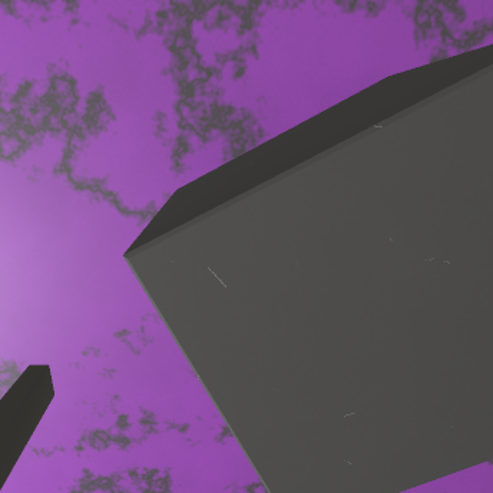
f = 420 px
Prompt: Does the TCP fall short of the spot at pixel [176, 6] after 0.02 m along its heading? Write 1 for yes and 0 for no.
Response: 1

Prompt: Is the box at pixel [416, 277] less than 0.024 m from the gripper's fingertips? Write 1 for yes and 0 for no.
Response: 0

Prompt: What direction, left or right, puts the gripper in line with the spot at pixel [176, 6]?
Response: Left

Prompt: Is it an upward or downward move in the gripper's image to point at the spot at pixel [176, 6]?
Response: Up

